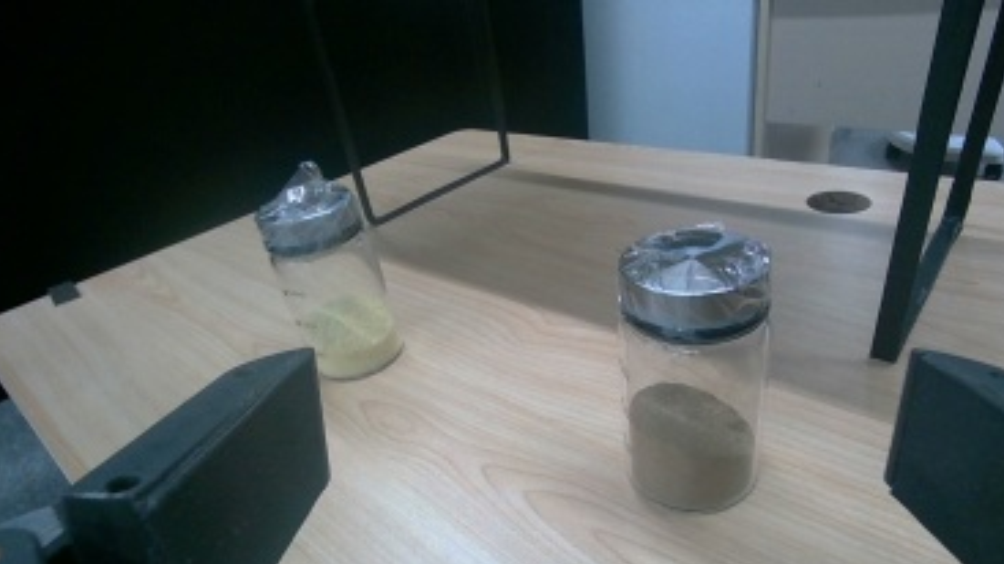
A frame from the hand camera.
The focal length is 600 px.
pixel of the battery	not in frame
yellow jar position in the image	[324, 280]
